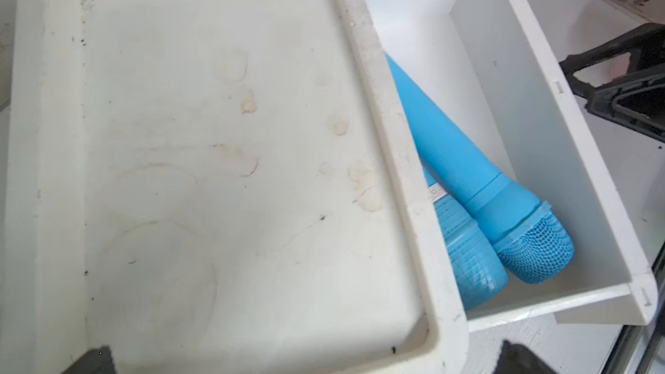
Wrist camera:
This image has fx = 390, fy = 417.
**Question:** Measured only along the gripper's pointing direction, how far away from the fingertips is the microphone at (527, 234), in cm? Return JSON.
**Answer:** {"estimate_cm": 13}

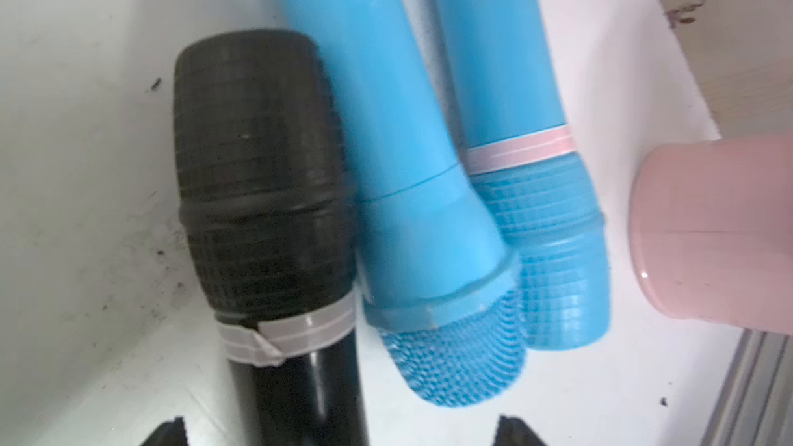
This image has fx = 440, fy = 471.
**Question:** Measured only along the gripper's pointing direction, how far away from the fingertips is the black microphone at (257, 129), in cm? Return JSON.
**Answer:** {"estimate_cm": 3}

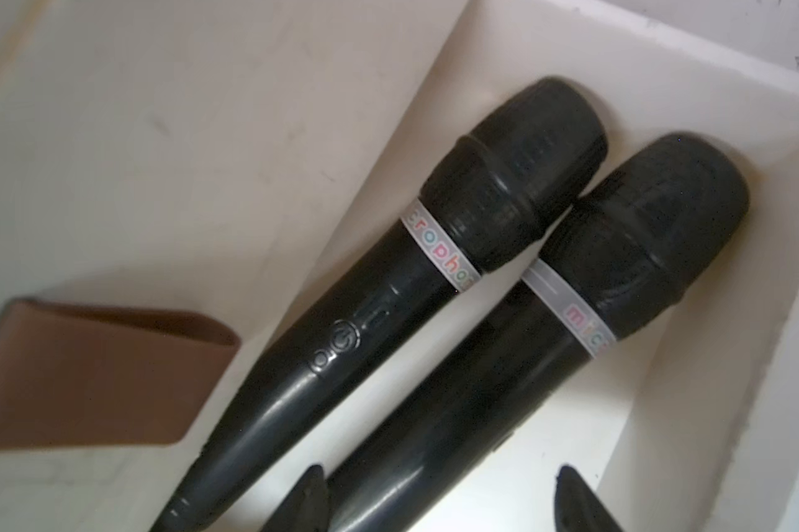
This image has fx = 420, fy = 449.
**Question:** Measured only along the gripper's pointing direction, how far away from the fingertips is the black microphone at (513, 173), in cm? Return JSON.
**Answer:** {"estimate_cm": 7}

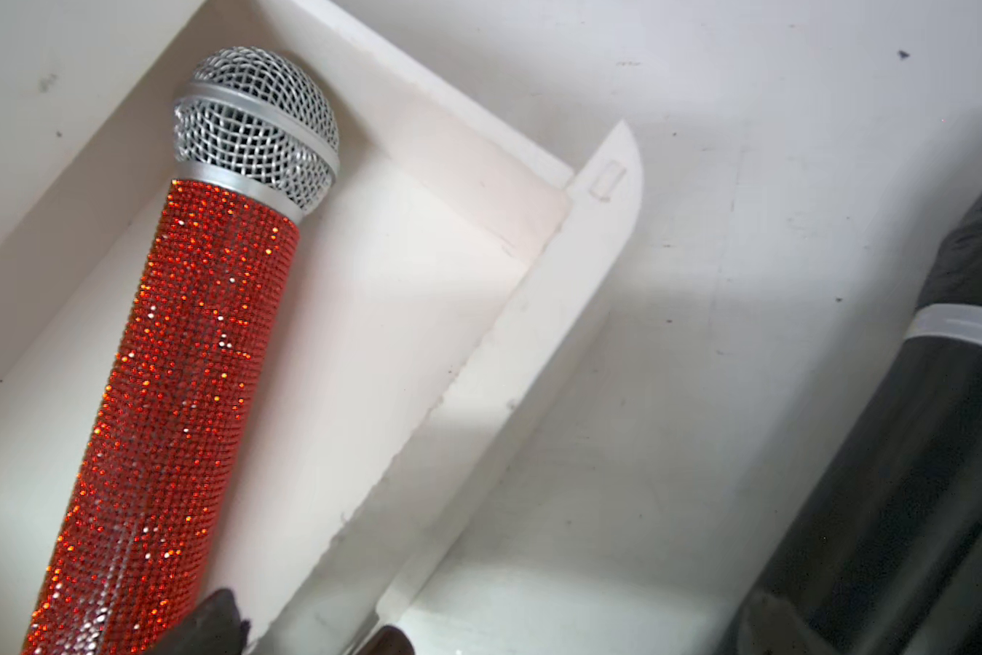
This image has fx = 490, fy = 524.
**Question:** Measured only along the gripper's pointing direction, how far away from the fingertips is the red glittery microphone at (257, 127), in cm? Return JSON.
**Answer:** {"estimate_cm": 10}

